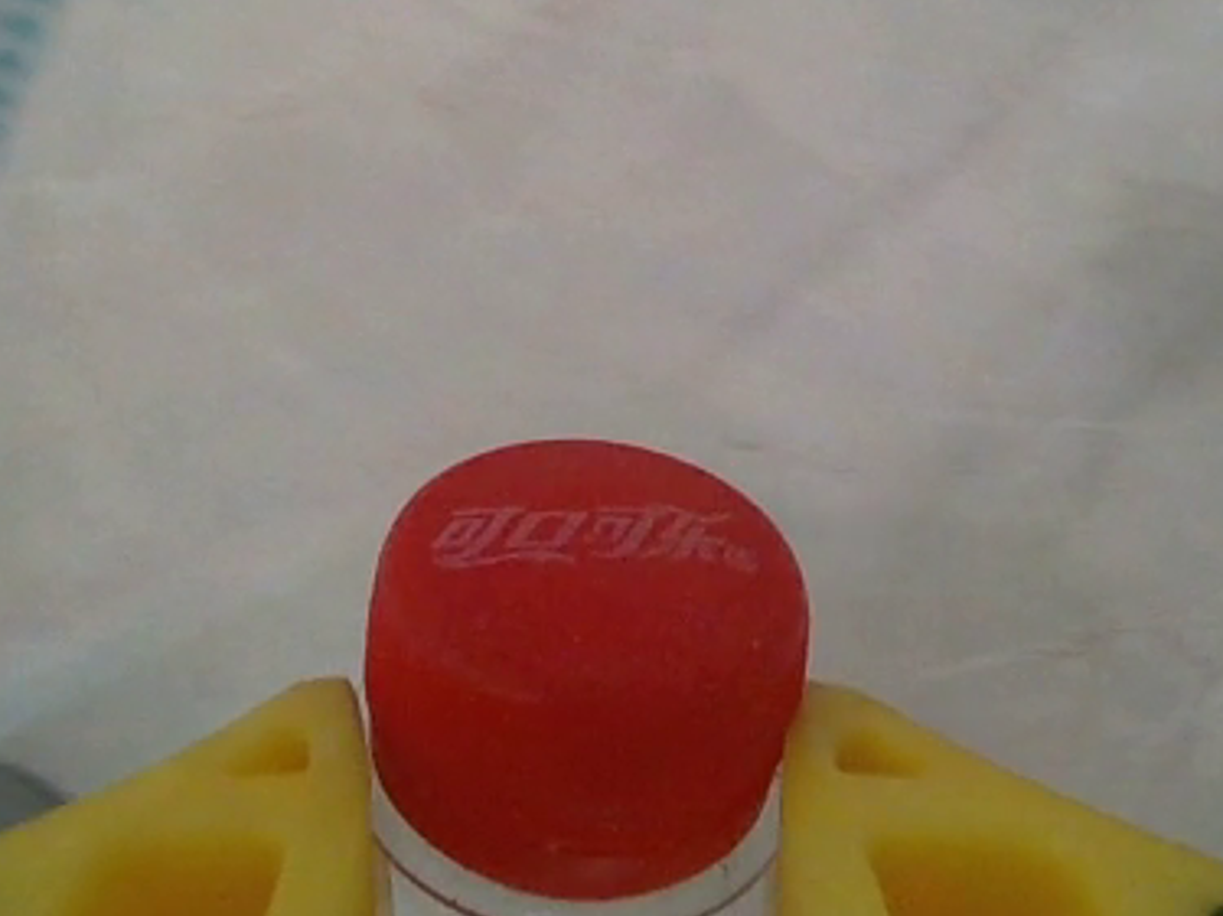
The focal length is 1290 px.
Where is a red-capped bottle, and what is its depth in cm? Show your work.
Position in the image: (585, 650)
Edge pixels: (373, 753), (781, 753)
Size in pixels = 781 - 373 = 408 px
Physical size ≈ 2.6 cm
Depth = focal length * physical size / size in pixels = 1290 * 2.6 / 408 = 8.2 cm
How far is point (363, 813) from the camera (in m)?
0.07
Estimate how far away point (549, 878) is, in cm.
7.6
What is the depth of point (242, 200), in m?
0.25
